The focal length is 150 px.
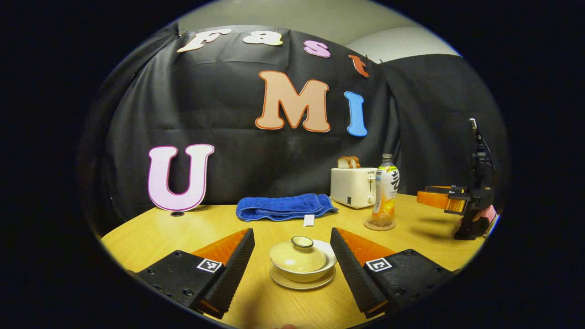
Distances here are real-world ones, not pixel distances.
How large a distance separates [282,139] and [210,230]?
1.591 feet

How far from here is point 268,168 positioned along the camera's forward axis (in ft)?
2.071

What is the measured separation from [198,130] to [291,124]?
16.14 inches

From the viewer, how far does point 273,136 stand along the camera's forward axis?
1.992 feet

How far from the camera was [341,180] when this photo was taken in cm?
61.1

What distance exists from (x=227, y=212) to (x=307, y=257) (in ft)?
1.431

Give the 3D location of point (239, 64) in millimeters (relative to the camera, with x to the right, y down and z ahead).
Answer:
(-252, -552, 497)

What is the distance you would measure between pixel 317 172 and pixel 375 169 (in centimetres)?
29.5

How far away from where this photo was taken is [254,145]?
591mm

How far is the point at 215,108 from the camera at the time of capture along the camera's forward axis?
0.514m

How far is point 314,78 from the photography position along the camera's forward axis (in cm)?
63.3

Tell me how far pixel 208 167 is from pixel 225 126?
0.204 metres

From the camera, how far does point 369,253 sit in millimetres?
81

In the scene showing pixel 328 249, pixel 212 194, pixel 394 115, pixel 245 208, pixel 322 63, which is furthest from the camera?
pixel 394 115

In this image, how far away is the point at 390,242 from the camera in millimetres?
223

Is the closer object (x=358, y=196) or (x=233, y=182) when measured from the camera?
(x=358, y=196)

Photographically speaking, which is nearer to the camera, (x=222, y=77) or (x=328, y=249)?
(x=328, y=249)

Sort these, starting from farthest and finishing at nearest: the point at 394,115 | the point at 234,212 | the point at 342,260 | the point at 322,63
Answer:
the point at 394,115 → the point at 322,63 → the point at 234,212 → the point at 342,260

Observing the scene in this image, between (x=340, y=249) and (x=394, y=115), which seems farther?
(x=394, y=115)

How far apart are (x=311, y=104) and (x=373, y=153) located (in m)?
0.512

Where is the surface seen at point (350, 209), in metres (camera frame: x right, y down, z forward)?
(0.225, 0.185, 0.510)

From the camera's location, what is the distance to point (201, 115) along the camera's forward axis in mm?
500

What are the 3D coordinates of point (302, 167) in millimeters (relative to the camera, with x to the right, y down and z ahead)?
(47, -1, 684)
